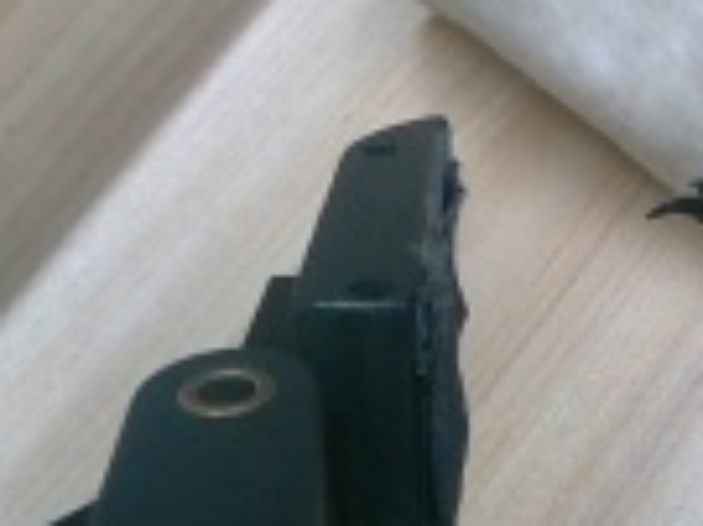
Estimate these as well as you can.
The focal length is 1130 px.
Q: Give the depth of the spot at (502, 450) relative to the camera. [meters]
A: 0.168 meters
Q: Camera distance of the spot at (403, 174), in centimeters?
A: 9.7 centimeters
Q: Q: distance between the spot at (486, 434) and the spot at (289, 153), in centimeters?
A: 5.3 centimeters
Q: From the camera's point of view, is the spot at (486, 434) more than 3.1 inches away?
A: yes
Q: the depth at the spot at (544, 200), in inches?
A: 7.0 inches
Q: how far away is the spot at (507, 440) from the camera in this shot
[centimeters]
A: 16.9 centimeters
